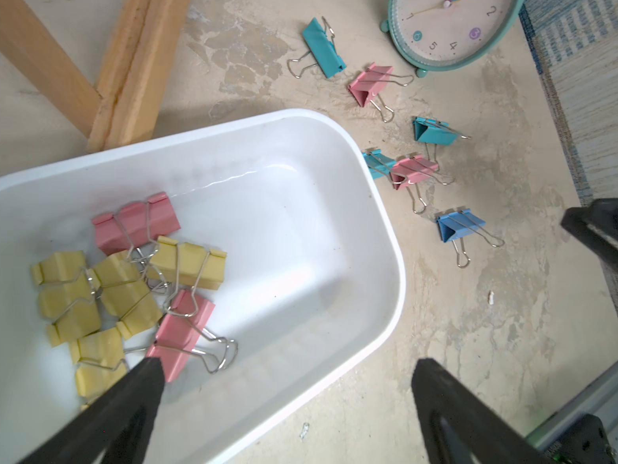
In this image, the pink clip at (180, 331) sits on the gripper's left.
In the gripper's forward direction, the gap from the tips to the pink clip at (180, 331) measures 6.5 cm.
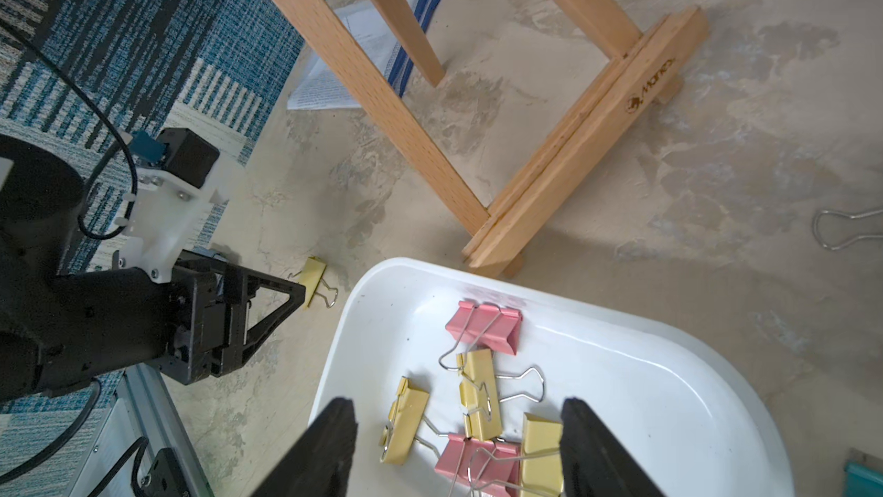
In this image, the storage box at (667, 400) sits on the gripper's right.
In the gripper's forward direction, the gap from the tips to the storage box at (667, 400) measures 7.4 cm.
